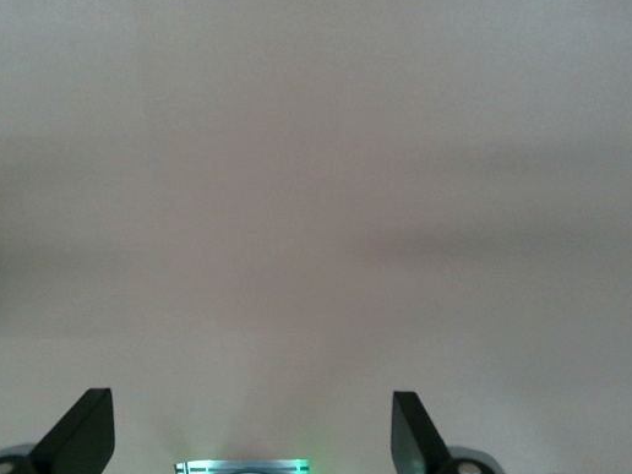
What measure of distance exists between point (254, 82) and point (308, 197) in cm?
14.0

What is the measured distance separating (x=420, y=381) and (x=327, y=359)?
5.22 inches

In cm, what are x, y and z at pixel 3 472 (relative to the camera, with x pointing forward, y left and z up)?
(10.0, 6.9, -5.2)

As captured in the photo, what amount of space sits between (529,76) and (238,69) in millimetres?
310

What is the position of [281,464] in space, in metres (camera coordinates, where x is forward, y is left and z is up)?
(0.694, 0.052, -0.334)

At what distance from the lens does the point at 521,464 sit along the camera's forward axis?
0.718 m

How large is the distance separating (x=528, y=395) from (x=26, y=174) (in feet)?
2.305

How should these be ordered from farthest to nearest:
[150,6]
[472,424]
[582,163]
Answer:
[472,424] > [582,163] > [150,6]

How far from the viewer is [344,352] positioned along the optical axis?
2.060 feet

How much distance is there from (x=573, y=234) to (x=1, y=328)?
725mm

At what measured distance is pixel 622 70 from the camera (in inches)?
20.35

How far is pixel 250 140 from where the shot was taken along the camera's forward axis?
51.9 centimetres

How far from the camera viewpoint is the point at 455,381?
65.5 cm

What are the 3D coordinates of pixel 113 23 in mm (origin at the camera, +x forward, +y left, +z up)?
(466, 207, 218)

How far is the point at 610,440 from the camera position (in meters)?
0.708

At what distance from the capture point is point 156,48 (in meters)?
0.478

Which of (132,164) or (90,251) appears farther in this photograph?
(90,251)

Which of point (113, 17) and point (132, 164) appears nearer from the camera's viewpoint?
point (113, 17)

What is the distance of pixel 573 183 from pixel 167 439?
2.059ft

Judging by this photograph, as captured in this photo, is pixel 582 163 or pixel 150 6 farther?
pixel 582 163

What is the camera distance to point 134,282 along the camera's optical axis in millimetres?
573

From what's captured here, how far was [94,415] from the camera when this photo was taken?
0.436 ft

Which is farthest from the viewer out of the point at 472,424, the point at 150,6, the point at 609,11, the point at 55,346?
the point at 472,424
